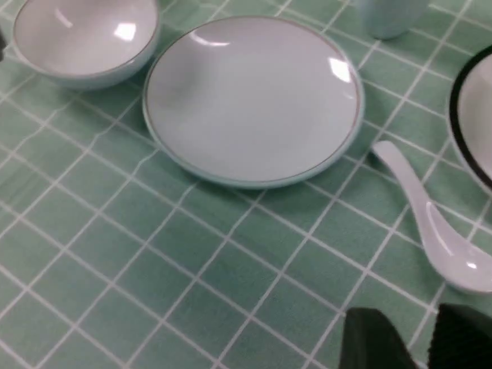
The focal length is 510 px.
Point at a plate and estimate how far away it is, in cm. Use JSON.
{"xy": [255, 93], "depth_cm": 44.3}
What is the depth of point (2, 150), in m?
0.44
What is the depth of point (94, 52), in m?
0.48
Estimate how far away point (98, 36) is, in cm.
49.3
